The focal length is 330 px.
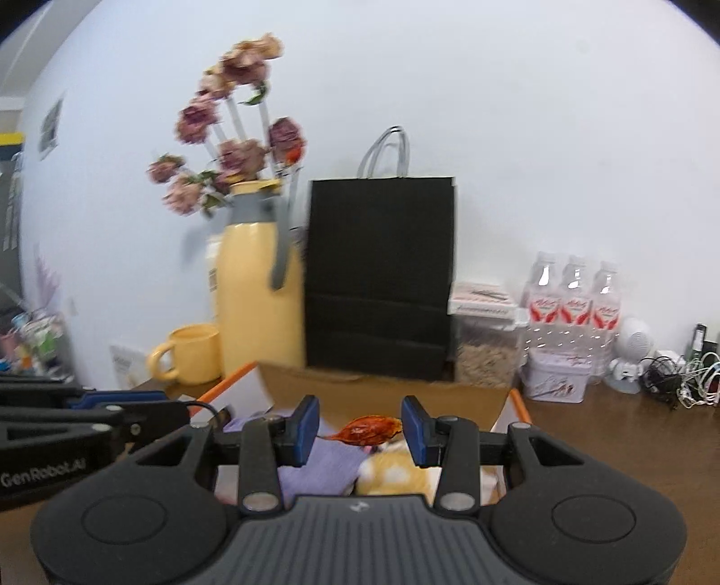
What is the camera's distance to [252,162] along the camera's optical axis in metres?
0.468

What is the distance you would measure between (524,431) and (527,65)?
690 millimetres

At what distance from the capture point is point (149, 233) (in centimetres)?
84.3

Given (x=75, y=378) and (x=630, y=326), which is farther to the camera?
(x=75, y=378)

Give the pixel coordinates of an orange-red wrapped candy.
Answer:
(367, 430)

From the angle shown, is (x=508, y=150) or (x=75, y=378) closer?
(x=508, y=150)

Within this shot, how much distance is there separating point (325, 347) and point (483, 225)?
0.363 metres

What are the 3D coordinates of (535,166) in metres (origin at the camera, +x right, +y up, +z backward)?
(0.317, 0.285, -0.497)

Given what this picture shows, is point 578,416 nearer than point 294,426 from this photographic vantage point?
No

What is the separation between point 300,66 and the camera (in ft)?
1.885

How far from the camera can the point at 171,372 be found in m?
0.489

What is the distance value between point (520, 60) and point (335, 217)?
1.613 ft

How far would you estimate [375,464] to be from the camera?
0.258 meters

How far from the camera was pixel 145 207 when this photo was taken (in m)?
0.825

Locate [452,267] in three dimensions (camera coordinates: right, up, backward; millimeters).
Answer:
(138, 85, -486)

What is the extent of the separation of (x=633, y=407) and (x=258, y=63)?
774 millimetres

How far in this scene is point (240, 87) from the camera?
0.627 metres

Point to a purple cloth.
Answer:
(324,464)

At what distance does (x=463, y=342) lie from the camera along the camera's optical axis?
1.652 ft
